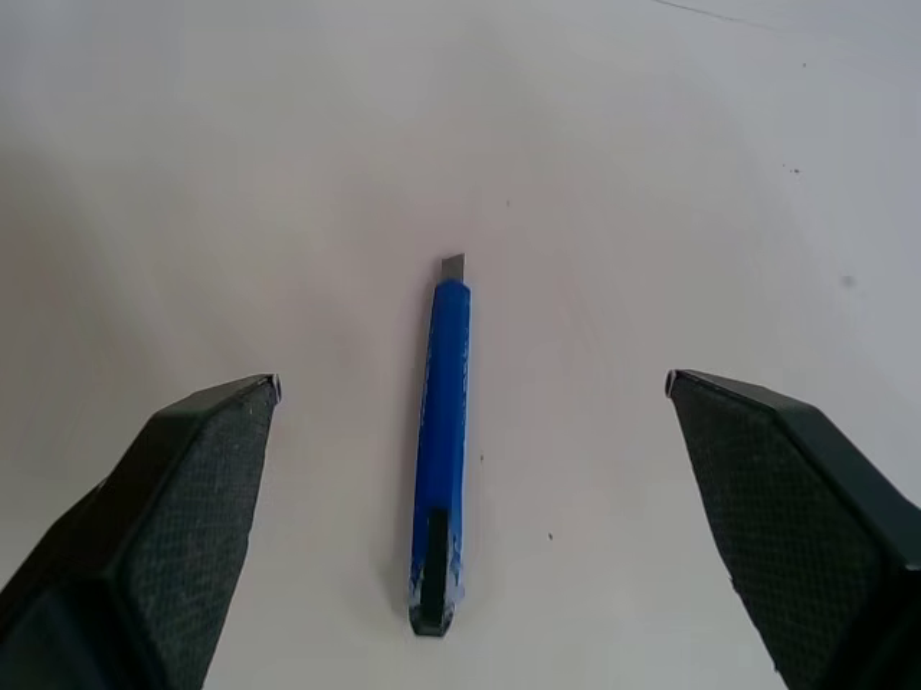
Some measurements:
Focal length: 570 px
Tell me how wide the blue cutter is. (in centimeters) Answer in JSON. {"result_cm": 1.6}
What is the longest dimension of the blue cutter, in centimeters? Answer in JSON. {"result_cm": 12.9}
